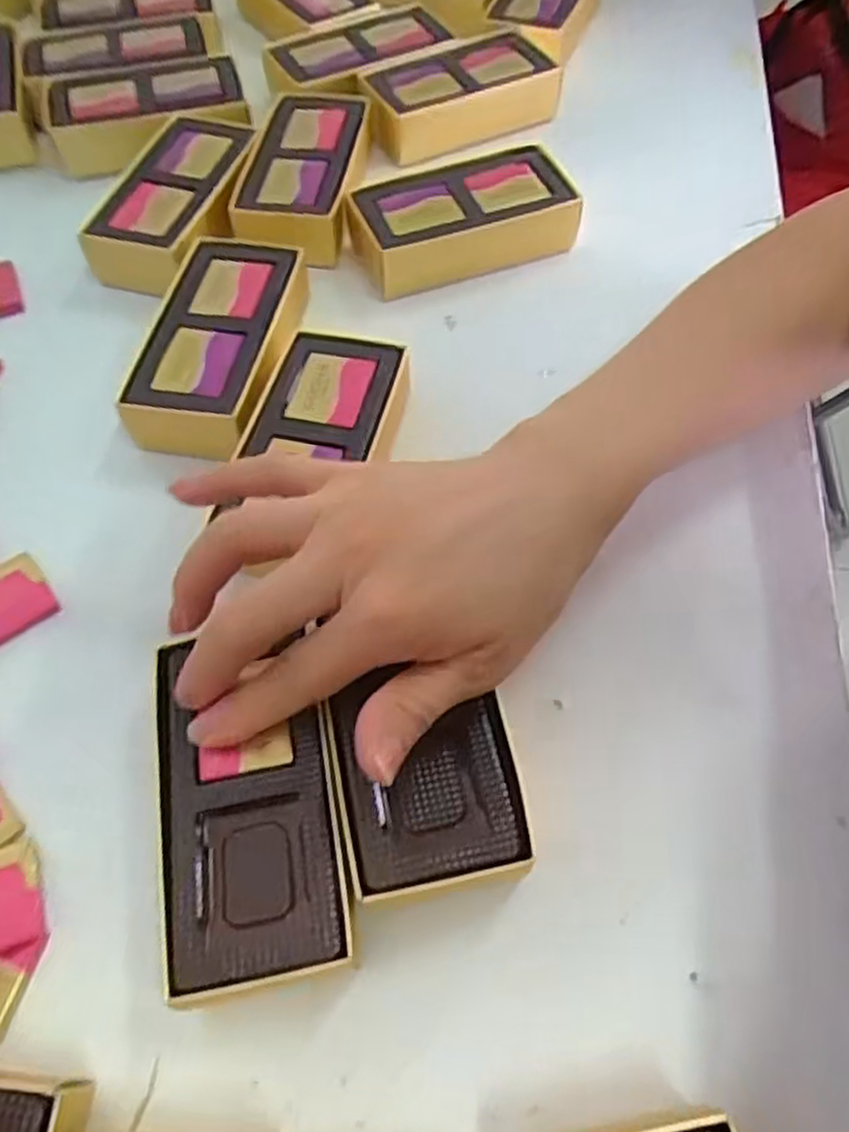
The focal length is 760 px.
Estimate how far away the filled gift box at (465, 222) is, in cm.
41.2
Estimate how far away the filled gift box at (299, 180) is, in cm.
43.3
